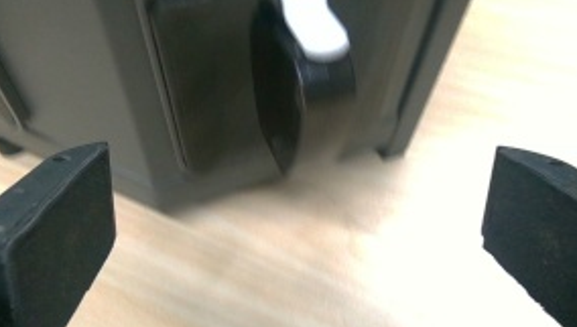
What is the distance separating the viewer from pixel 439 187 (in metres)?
0.22

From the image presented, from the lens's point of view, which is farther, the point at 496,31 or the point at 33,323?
the point at 496,31

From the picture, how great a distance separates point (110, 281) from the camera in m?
0.18

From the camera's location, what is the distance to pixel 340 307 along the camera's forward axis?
0.593 feet

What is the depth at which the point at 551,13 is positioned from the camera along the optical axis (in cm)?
30.6

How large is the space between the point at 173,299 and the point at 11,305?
0.12 m

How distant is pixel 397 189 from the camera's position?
215 millimetres

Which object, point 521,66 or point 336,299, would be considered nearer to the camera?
point 336,299

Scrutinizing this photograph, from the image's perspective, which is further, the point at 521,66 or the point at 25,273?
the point at 521,66

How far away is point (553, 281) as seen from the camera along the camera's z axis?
82mm

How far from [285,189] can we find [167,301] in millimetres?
72

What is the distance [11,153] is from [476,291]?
0.23m

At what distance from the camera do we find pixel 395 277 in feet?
0.62

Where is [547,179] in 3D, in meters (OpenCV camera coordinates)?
(0.045, 0.003, 0.081)

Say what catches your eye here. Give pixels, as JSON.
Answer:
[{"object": "white marker", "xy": [313, 19]}]

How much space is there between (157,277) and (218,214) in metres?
0.04

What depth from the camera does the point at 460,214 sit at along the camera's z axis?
209mm

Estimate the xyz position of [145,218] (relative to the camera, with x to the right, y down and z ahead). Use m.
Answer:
(-0.065, 0.025, 0.199)
